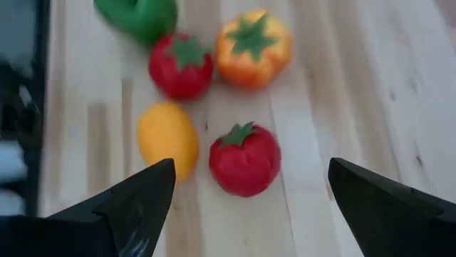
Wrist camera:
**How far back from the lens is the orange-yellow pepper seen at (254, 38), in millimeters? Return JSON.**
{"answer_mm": 219}

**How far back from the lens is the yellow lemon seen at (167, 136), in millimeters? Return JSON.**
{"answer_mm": 217}

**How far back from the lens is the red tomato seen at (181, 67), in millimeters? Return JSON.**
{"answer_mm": 218}

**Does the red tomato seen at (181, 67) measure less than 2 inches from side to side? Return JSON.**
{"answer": false}

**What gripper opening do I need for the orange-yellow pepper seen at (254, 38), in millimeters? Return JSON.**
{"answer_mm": 76}

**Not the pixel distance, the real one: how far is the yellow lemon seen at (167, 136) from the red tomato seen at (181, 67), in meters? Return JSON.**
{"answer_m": 0.067}

